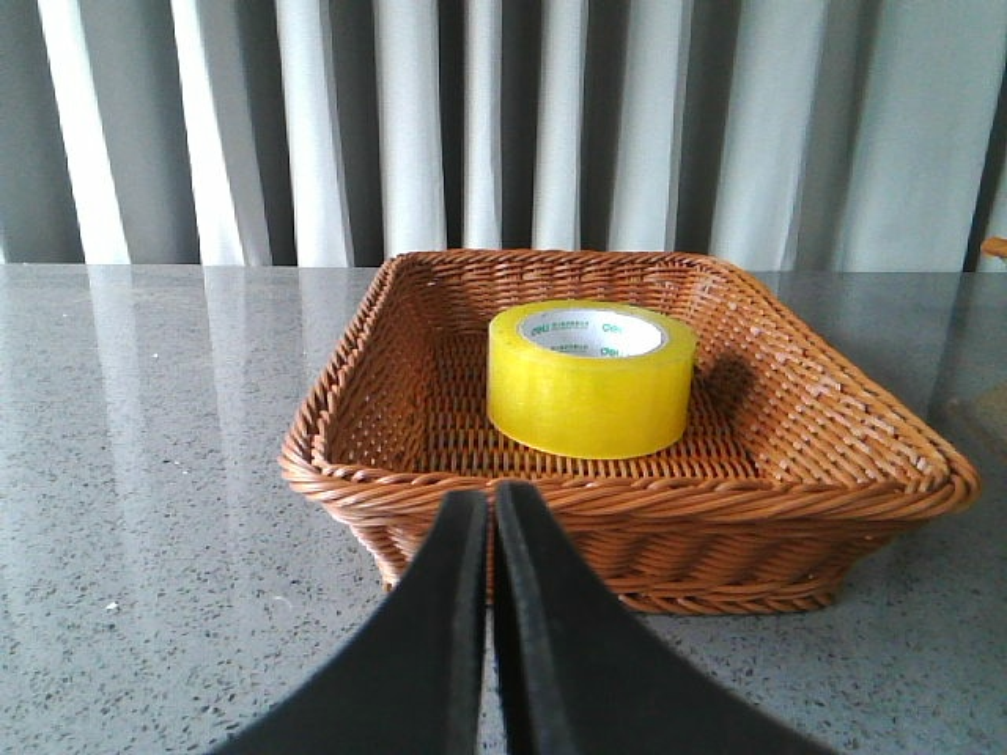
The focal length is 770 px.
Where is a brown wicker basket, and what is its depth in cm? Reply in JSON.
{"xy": [630, 511], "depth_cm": 25.0}
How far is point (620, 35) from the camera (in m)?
0.71
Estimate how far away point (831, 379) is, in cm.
35.9
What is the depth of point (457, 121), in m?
0.75
